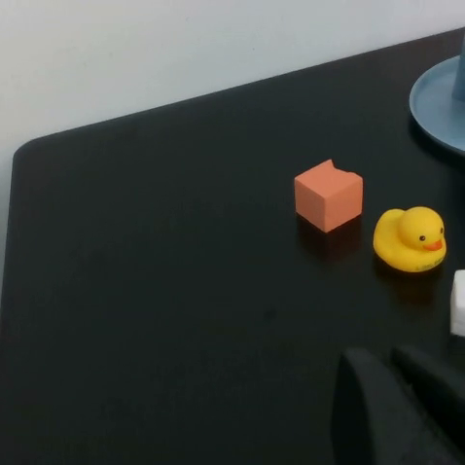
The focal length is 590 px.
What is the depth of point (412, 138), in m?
0.54
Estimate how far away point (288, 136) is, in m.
0.59
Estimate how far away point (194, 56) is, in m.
0.67
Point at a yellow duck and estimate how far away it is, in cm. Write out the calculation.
Position in the image: (410, 240)
Edges: (410, 209), (410, 271)
Span in pixels = 271 - 209 = 62 px
Actual span ≈ 4.4 cm
Depth = focal length * actual span / span in pixels = 590 * 4.4 / 62 = 41.9 cm
